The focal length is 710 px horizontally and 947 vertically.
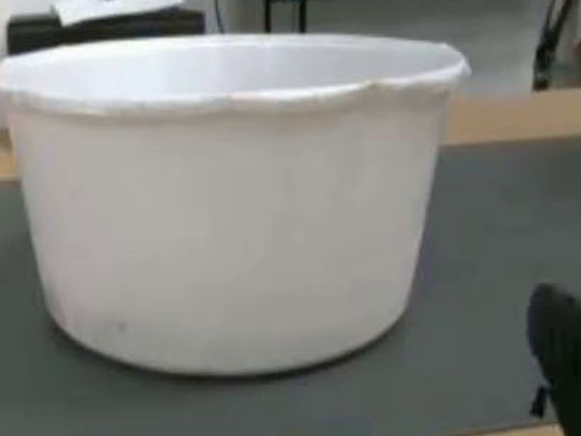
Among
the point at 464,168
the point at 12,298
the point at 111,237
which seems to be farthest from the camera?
the point at 464,168

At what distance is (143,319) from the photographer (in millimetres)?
293

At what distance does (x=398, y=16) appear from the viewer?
11.296 feet

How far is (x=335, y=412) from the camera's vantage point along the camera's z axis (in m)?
0.292

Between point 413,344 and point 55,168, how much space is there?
0.176 m

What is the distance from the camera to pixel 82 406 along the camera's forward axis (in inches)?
11.36

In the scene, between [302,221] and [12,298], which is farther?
[12,298]

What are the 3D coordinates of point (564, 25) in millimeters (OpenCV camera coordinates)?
(837, -440, 2363)

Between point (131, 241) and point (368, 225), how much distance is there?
0.334 ft

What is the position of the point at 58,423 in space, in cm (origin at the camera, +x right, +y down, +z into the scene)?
(-9.6, 6.4, 27.7)

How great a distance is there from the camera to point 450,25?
138.69 inches

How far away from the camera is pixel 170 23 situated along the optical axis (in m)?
0.723

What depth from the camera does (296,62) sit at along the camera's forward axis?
0.459 meters

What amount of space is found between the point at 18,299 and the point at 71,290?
0.094 metres

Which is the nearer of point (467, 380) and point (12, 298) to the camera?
point (467, 380)

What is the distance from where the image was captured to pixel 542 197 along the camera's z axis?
0.558 meters

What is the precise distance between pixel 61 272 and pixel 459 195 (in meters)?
0.338

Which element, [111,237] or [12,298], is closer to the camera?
[111,237]

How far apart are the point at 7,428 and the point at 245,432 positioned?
0.322ft

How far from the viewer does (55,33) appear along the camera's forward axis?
684 millimetres

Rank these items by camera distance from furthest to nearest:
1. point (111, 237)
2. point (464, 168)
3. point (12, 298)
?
point (464, 168) → point (12, 298) → point (111, 237)

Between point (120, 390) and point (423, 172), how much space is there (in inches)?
6.06

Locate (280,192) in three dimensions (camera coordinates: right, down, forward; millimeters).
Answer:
(-4, -7, 286)
